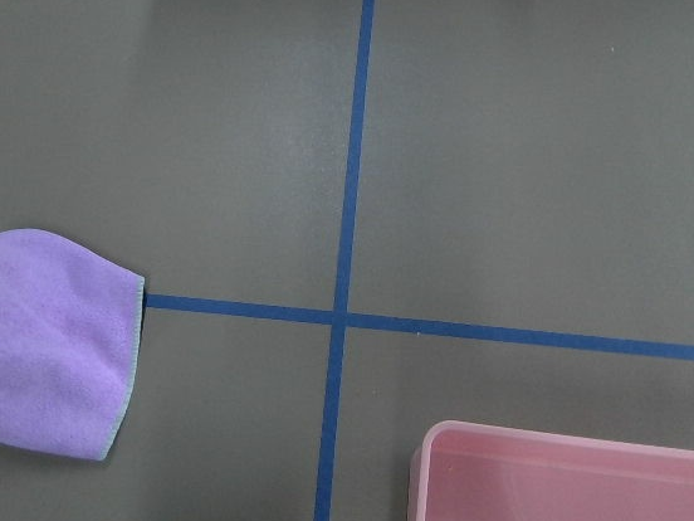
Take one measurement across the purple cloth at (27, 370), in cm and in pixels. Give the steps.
Real size ≈ 14.4 cm
Edge pixels: (8, 443), (62, 238)
Size in pixels = sqrt((62 - 8)^2 + (443 - 238)^2) = 212 px
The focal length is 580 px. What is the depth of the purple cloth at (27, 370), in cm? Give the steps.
Depth = focal length * real size / size in pixels = 580 * 14.4 / 212 = 39.4 cm
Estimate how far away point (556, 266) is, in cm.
43.0
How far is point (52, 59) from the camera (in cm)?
50.5
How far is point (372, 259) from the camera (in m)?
0.435
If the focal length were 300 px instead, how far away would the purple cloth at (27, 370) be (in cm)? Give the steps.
Depth = focal length * real size / size in pixels = 300 * 14.4 / 212 = 20.4 cm
